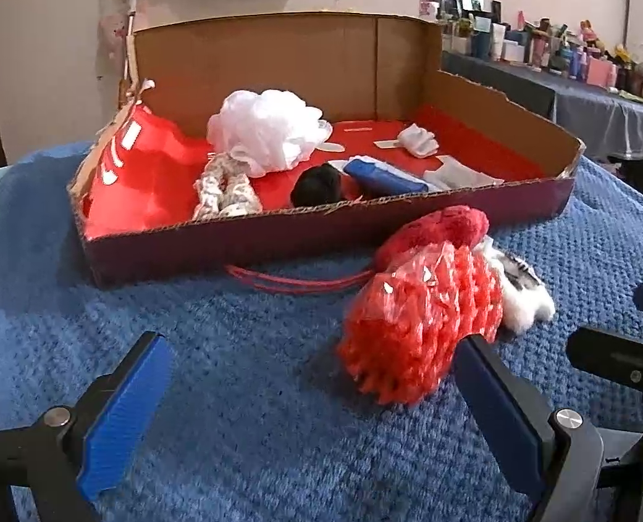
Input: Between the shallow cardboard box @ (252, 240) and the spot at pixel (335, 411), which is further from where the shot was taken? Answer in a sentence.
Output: The shallow cardboard box @ (252, 240) is the more distant one.
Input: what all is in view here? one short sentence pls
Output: An open cardboard box with a white pouf and other small items in it, a bumpy red bundle and a white furry item in front on a blue textured cloth, black and blue gripper jaws, and a cluttered table behind.
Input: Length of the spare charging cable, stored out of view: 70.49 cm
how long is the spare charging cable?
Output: 70.49 cm
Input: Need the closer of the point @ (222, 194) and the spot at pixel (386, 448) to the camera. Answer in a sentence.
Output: It looks like the spot at pixel (386, 448) is nearer.
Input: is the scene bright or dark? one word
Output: Bright
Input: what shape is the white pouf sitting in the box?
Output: Roughly round and ruffled
